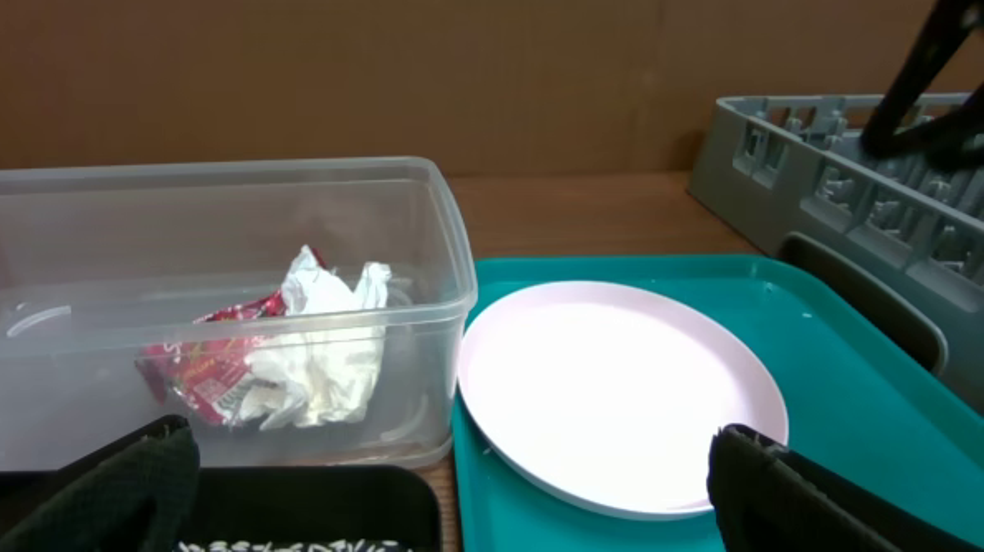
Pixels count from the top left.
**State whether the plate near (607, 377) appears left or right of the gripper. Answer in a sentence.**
The lateral correction needed for the plate is to the right.

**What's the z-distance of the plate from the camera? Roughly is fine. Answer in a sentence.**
The plate is at a depth of 334 mm.

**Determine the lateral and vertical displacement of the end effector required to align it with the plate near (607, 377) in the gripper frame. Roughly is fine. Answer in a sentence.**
In the gripper's own frame, pointing the fingers straight at the plate near (607, 377) calls for a shift of 95 mm right and 143 mm down.

